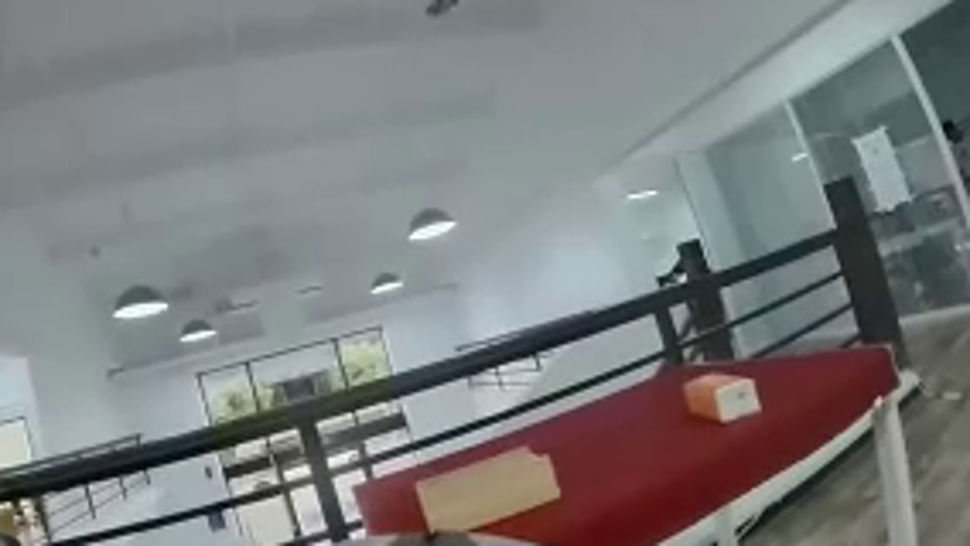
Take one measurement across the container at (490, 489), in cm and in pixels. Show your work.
Real size ≈ 23.9 cm
Edges: (420, 514), (550, 471)
Size in pixels = √((550 − 420)² + (514 − 471)²) = 137 px
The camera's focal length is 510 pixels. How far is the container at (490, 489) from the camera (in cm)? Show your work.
Depth = focal length × real size ÷ size in pixels = 510 × 23.9 ÷ 137 = 89.0 cm
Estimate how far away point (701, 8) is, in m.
2.939
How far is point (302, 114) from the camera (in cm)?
486.7
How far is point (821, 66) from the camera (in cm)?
373.7
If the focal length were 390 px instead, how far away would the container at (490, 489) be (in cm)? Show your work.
Depth = focal length × real size ÷ size in pixels = 390 × 23.9 ÷ 137 = 68.0 cm
